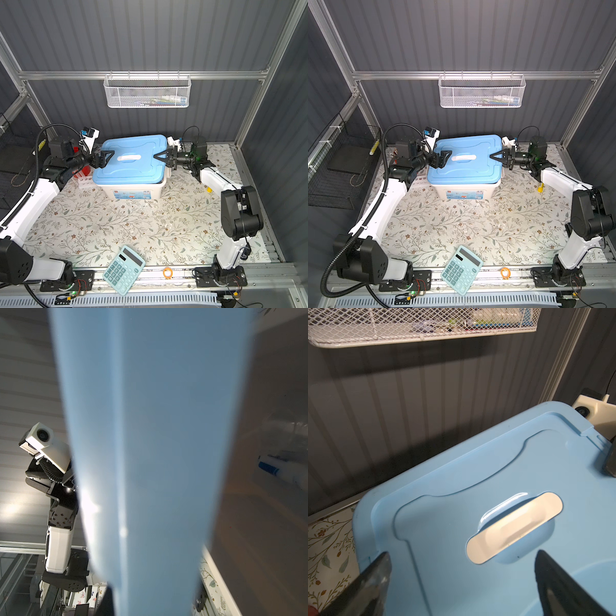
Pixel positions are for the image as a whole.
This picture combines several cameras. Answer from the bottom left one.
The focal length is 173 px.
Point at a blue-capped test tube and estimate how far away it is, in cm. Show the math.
Pixel: (287, 472)
Opposite edges: (288, 482), (294, 462)
Apparent span = √((294 - 288)² + (482 - 462)²) = 21 px
Physical span ≈ 2.9 cm
Distance from the camera = focal length · physical span / apparent span = 173 · 2.9 / 21 = 23.9 cm
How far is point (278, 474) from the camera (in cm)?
27.1
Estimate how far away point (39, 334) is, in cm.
60.3
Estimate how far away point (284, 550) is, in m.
0.213
